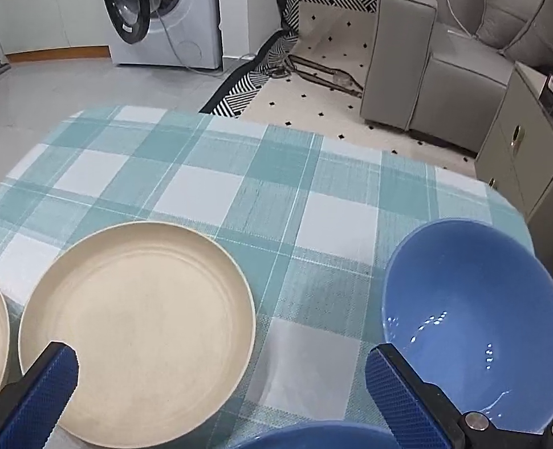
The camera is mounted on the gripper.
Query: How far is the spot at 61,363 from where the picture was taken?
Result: The depth is 8.3 cm.
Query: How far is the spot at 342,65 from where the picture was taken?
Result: The depth is 161.7 cm.
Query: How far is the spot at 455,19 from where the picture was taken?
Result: The depth is 127.2 cm.
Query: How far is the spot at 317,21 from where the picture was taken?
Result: The depth is 168.5 cm.
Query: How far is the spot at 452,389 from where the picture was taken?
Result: The depth is 22.8 cm.
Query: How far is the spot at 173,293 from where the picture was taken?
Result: The depth is 28.6 cm.
